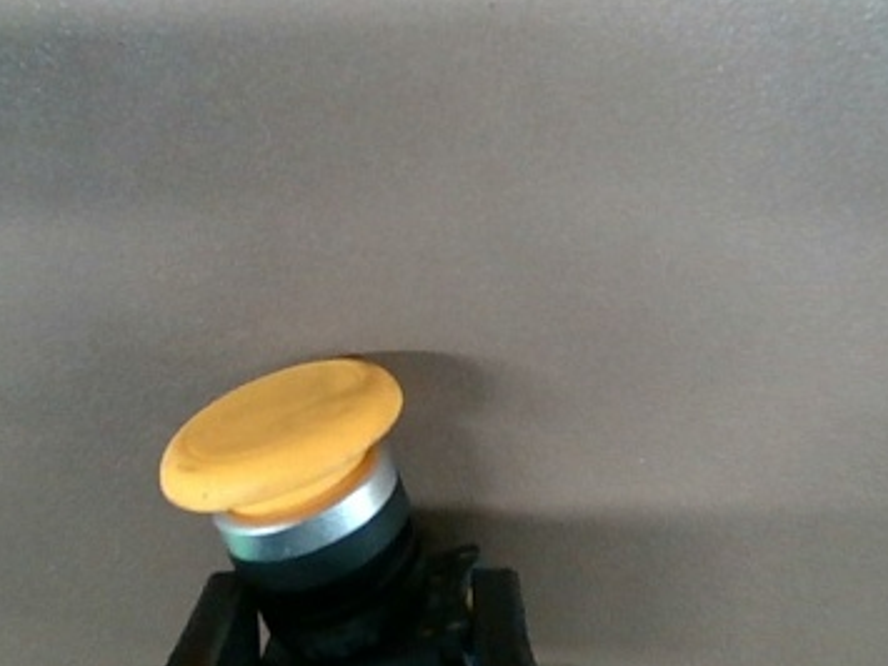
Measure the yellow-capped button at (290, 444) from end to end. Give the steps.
True size ≈ 3.8 cm
Edge pixels: (165, 495), (402, 400)
Apparent size = √((402 - 165)² + (495 - 400)²) = 255 px
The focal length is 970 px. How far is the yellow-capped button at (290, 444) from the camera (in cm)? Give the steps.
Depth = focal length · true size / apparent size = 970 · 3.8 / 255 = 14.5 cm
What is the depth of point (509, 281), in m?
0.158
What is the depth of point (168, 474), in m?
0.143
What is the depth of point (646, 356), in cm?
15.9
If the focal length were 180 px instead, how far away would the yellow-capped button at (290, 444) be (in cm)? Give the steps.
Depth = focal length · true size / apparent size = 180 · 3.8 / 255 = 2.7 cm
